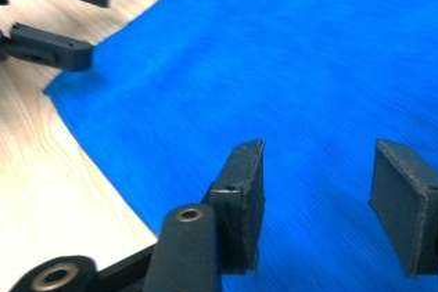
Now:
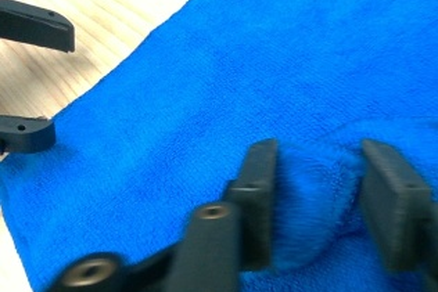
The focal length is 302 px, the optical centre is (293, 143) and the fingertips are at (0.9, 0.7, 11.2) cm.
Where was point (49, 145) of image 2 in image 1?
[88, 66]
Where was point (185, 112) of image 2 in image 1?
[195, 40]
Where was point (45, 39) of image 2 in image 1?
out of view
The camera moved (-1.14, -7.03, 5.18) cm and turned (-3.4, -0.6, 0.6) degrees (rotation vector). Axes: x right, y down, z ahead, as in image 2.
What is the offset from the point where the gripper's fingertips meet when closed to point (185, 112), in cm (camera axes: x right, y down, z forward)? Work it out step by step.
Match in image 1: (195, 40)
Lens distortion: small
With the camera's turn undone = (195, 40) rotated by (3.4, 0.6, -0.6) degrees = (195, 21)
Shift in y = 21 - 112 = -91 px
Pixels from centre = 21 - 143 = -122 px
Depth = (focal length * move down - pixels from centre * move ahead) / shift = (302 * (-7.03) - (-122) * 5.18) / (-91) = (-2123.06 - (-631.96)) / (-91) = -1491.1 / (-91) = 16.4 cm
Right of the camera = (x - centre x) * depth / focal length = (185 - 293) * 16.4 / 302 = -5.9 cm
Down from the camera = (y - centre y) * depth / focal length = (112 - 143) * 16.4 / 302 = -1.7 cm
From the fingertips = (right, down, depth) - fingertips = (-5.9, -1.7, 16.4) - (0.9, 0.7, 11.2) = (-6.8, -2.4, 5.2) cm
Between the fingers? no
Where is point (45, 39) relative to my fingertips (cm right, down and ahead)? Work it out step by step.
Match in image 1: out of view, so can't triangulate
Estimated depth: about 18.1 cm
Right of the camera: about -15.0 cm
Down from the camera: about -6.3 cm
From the fingertips = (right, down, depth) - fingertips = (-15.0, -6.3, 18.1) - (0.9, 0.7, 11.2) = (-15.9, -7.0, 6.9) cm
Between the fingers? no
